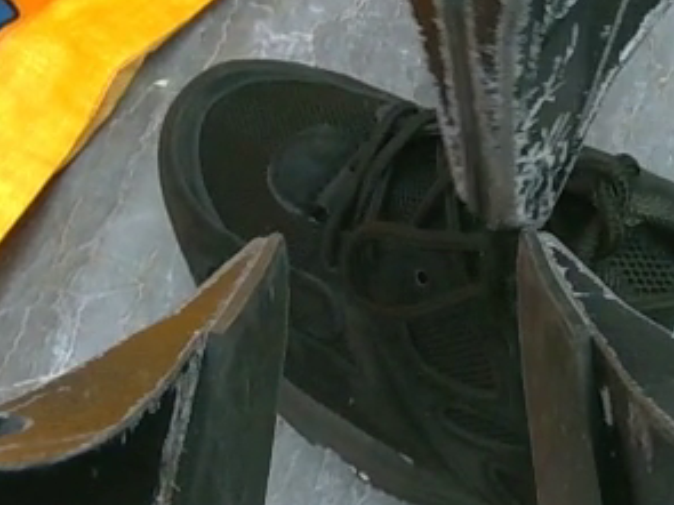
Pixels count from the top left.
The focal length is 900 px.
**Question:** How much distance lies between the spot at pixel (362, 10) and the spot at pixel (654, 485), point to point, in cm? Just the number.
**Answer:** 32.1

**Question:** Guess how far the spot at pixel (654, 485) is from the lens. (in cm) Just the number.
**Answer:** 6.7

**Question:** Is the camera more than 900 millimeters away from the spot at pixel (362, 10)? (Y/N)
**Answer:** N.

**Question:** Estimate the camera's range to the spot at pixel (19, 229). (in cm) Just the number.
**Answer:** 35.9

